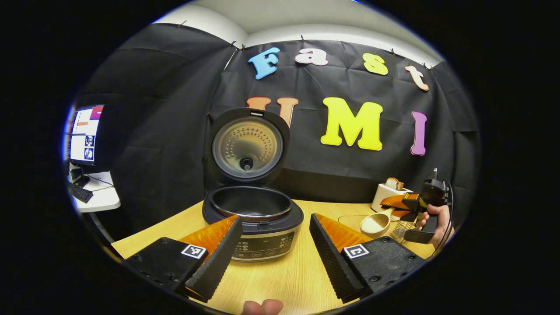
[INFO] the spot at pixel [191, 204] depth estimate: 77.3 centimetres
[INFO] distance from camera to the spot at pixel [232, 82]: 83.6 centimetres
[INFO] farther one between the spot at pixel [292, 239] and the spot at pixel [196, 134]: the spot at pixel [196, 134]
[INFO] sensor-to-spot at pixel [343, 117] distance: 64.4 centimetres
